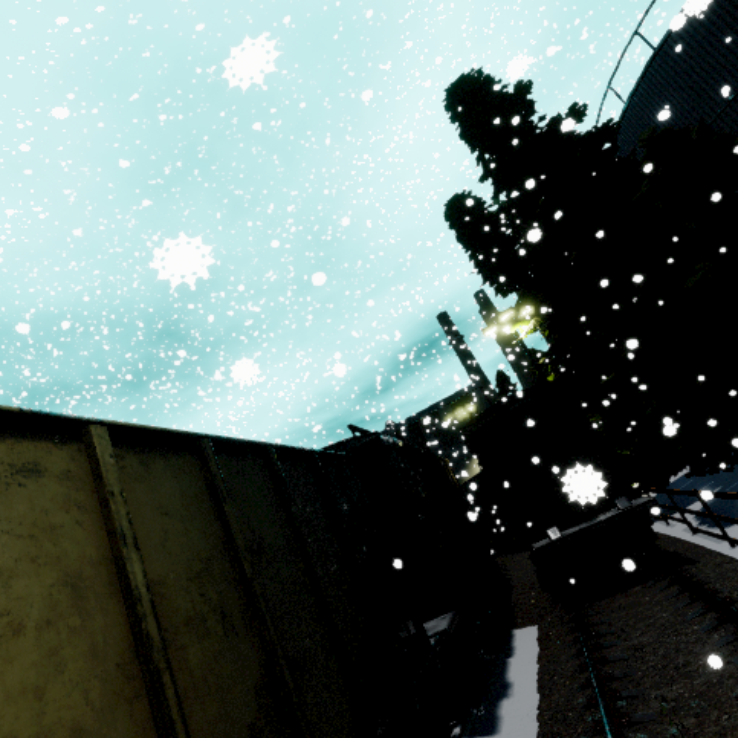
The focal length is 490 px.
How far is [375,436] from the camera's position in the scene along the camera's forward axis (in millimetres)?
9653

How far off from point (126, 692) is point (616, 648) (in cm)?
839

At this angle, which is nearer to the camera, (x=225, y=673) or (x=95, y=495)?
(x=95, y=495)

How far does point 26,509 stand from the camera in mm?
2365

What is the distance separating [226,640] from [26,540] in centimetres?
155

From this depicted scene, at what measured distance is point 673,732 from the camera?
5433 mm

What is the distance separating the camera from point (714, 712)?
5505 millimetres

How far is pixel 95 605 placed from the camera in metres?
2.45

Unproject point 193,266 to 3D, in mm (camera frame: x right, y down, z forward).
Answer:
(-365, -209, 974)

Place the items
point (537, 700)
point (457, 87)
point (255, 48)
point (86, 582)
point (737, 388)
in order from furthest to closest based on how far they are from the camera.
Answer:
point (457, 87), point (737, 388), point (537, 700), point (86, 582), point (255, 48)

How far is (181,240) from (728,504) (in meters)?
17.6

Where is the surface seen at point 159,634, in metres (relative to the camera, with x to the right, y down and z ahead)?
(-1.20, 1.51, 2.63)

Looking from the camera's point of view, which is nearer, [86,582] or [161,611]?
[86,582]

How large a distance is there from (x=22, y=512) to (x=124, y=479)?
781 mm

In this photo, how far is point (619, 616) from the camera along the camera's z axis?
974cm

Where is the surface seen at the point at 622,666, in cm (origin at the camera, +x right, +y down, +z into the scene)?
(368, 440, 749)

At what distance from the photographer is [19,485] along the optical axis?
7.85ft

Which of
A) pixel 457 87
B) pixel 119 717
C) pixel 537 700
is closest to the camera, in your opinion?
pixel 119 717

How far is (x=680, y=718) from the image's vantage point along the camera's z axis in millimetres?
5633

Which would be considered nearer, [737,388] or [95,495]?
[95,495]

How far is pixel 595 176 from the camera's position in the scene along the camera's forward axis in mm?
16229

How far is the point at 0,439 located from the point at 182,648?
1613 millimetres

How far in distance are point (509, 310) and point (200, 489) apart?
20435mm
